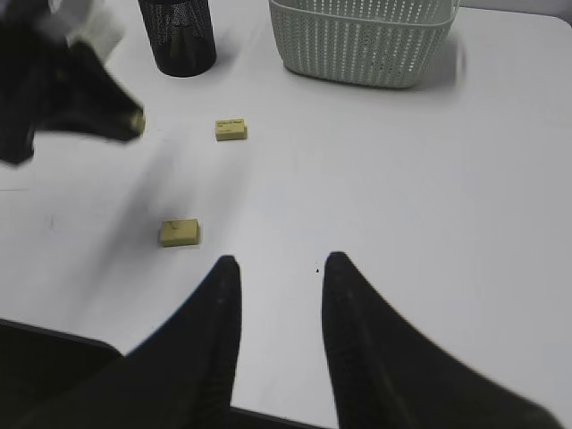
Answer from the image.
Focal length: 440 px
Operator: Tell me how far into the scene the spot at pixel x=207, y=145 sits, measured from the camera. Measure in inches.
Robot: The spot at pixel x=207, y=145 sits about 18.0 inches away.
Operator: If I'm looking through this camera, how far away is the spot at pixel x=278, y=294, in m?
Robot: It's about 0.356 metres away.
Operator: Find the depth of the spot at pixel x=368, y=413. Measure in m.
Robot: It's about 0.073 metres away.
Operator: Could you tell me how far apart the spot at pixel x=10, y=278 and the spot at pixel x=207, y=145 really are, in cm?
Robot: Best guess: 21.1 centimetres.
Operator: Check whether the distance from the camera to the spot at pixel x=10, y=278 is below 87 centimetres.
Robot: yes
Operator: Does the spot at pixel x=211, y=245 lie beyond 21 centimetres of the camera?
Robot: yes
